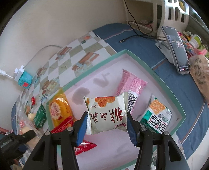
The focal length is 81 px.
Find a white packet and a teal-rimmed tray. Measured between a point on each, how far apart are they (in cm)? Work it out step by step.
White packet: at (106, 113), depth ≈ 10.9 cm
Teal-rimmed tray: at (99, 65), depth ≈ 20.2 cm
Offset across the image ≈ 10.2 cm
Depth offset = 20.2 − 10.9 = 9.3 cm
Distance = √(offset across the image² + depth offset²) = √(10.2² + 9.3²) = 13.8 cm
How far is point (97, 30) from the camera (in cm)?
34.0
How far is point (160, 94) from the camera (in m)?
0.16
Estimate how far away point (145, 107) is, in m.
0.16
